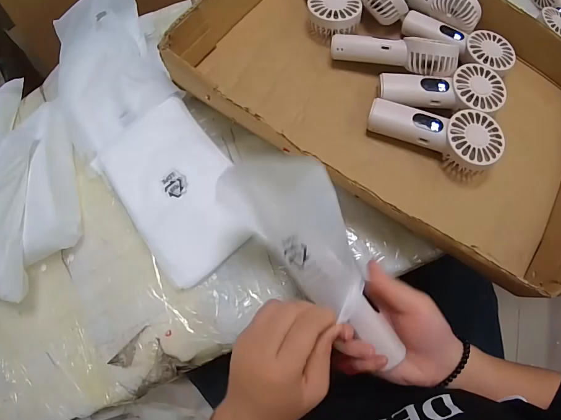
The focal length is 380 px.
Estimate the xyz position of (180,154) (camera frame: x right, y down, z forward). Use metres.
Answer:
(-0.105, -0.057, 0.385)

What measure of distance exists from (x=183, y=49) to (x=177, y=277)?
0.245 metres

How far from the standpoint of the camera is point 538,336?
0.946 meters

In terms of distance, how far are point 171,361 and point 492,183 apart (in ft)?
1.226

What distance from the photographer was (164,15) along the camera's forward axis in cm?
45.9

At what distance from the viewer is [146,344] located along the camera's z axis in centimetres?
34.1

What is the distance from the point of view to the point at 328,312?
0.864 feet

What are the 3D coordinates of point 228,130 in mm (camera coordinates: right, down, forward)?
(-57, -84, 397)

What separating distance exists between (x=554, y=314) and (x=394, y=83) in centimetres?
106.5

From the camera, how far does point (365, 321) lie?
286 mm

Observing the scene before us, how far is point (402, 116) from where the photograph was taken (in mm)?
351

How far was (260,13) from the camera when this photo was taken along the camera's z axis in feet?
1.407

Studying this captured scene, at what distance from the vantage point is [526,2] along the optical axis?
0.434 m

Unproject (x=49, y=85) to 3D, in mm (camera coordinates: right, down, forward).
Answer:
(-341, -176, 458)

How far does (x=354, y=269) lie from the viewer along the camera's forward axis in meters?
0.295
